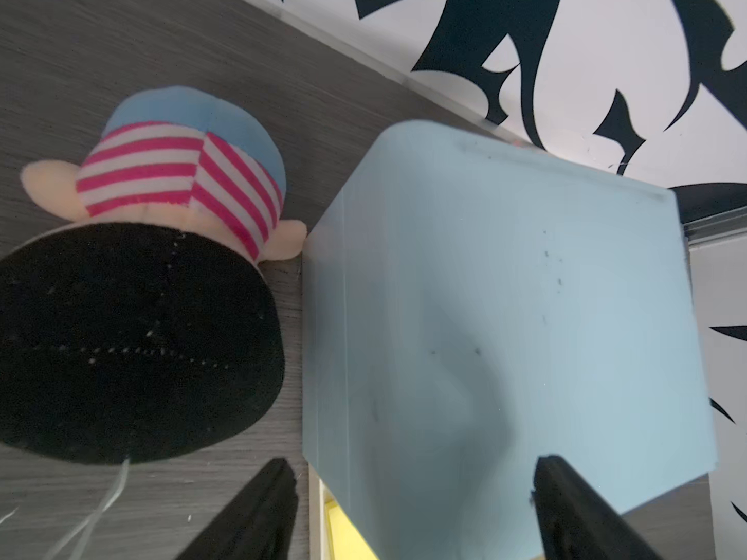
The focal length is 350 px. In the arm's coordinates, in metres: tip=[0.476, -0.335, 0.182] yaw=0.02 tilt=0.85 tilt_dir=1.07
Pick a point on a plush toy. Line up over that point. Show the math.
Plush toy: pixel (107, 350)
Spot straight below the gripper: (407, 478)
Offset right in the picture ≈ -0.082 m
Offset up in the picture ≈ 0.034 m
Picture right, in the arm's axes = (cos(yaw), sin(yaw)) = (cos(0.02), sin(0.02)) = (1.000, 0.020)
Picture up, in the arm's axes = (-sin(yaw), cos(yaw)) = (-0.020, 1.000)
Move = offset right * picture right + offset up * picture up = -0.082 * (1.000, 0.020) + 0.034 * (-0.020, 1.000) = (-0.083, 0.032) m
Goal = tip + move = (0.476, -0.335) + (-0.083, 0.032) = (0.393, -0.303) m
Distance to move = sqrt((-0.083)^2 + 0.032^2) = 0.089 m
Lined up to begin with (within 0.02 m)? 0.089 >= 0.02, so no
